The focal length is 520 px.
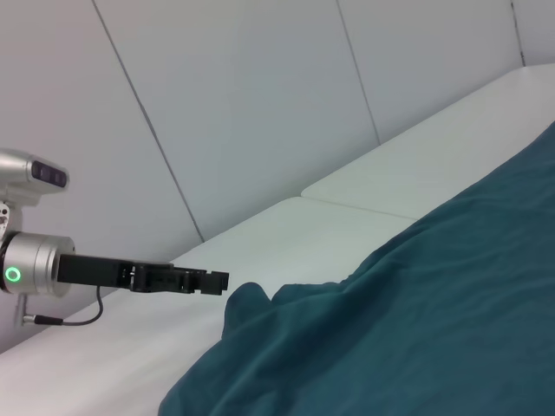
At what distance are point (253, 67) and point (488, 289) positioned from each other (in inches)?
22.30

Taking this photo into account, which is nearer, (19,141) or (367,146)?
(19,141)

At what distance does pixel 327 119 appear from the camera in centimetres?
95.7

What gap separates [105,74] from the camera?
771mm

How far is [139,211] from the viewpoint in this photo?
2.721ft

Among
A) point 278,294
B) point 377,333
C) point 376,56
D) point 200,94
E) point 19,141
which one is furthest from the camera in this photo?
point 376,56

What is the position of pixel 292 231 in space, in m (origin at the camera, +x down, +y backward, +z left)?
(0.031, -0.751, -0.015)

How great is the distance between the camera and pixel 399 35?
0.99 m

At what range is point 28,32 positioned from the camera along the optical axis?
0.71 meters

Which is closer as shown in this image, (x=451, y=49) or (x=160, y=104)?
(x=160, y=104)

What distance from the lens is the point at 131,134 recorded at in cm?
80.3

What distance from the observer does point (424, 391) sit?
36.8 cm

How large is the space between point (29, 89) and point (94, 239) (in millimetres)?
232

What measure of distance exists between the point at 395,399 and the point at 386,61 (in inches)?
29.69

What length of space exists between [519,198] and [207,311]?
0.37 metres

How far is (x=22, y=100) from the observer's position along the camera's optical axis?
726mm

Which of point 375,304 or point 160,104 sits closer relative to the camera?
point 375,304

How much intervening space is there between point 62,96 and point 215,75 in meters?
0.23

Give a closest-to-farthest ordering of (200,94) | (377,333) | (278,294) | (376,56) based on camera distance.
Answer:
(377,333) < (278,294) < (200,94) < (376,56)

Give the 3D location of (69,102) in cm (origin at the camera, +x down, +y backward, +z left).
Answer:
(-15.4, -75.5, 30.3)

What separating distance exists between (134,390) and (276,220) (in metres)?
0.37

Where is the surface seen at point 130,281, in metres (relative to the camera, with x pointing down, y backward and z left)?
(0.064, -0.476, 0.137)

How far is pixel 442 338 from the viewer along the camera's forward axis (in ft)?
1.35
